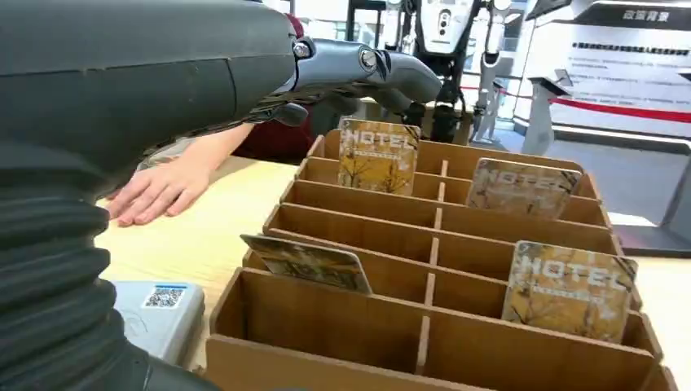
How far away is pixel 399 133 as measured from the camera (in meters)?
0.24

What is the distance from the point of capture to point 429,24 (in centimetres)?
172.2

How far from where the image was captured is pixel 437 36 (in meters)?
1.73

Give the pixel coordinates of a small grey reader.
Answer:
[158,313]

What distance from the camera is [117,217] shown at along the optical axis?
0.41 metres

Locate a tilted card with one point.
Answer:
(308, 261)

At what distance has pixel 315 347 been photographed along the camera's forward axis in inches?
7.61

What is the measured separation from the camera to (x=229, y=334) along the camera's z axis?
184mm

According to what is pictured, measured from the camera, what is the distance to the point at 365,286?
0.562ft
